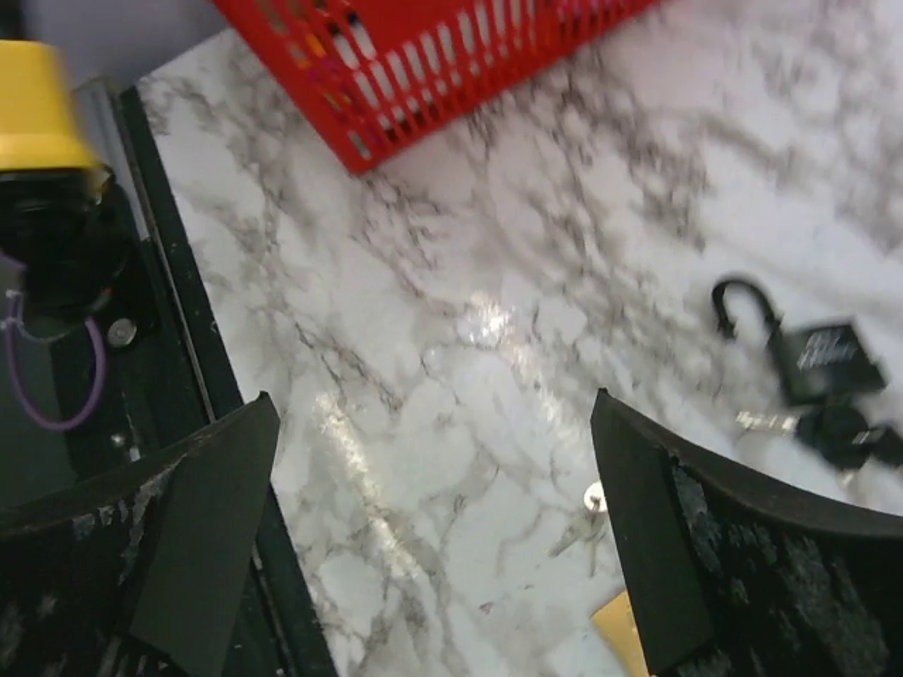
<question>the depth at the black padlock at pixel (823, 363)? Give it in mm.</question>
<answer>About 348 mm</answer>
